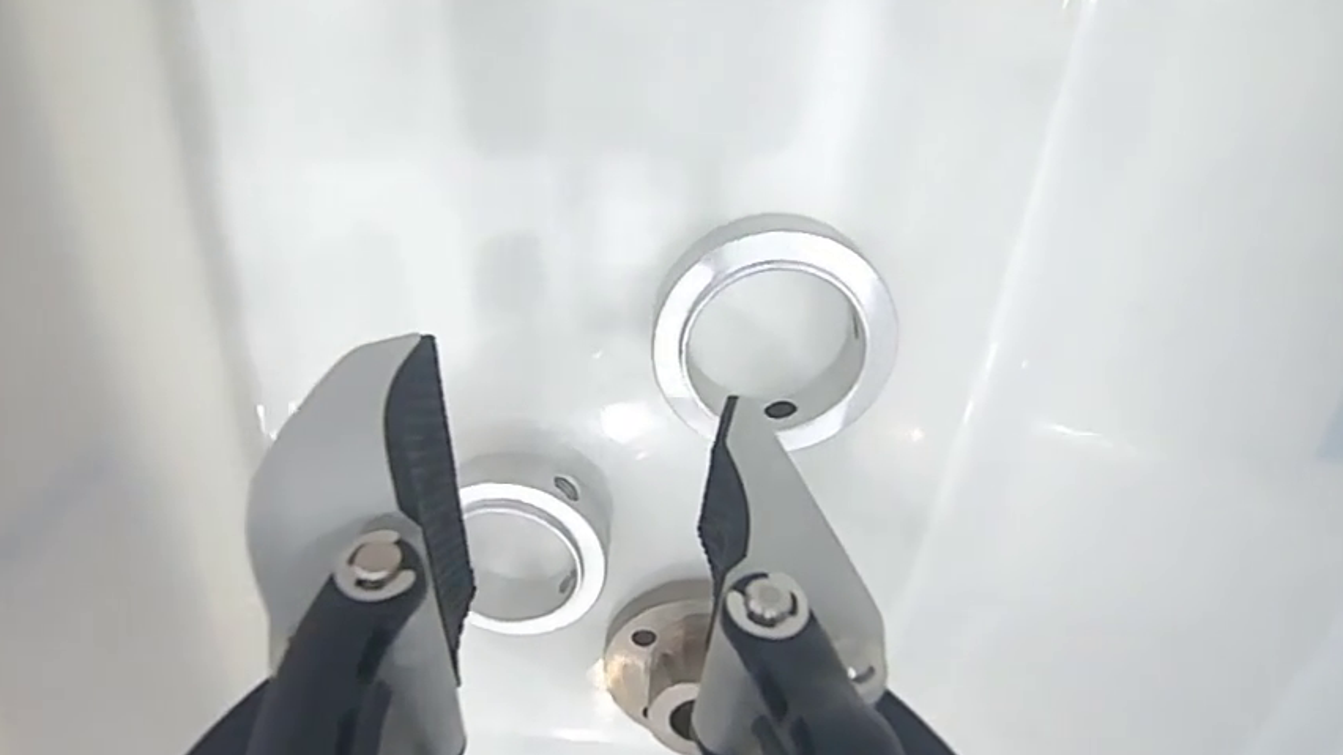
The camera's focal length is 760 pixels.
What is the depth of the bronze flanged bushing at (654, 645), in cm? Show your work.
True size ≈ 3.9 cm
Edges: (646, 730), (661, 583)
Size in pixels = sqrt((661 - 646)^2 + (730 - 583)^2) = 148 px
Distance = focal length * true size / size in pixels = 760 * 3.9 / 148 = 20.0 cm
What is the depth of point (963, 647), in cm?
20.5
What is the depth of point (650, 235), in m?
0.160
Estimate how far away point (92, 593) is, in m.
0.184
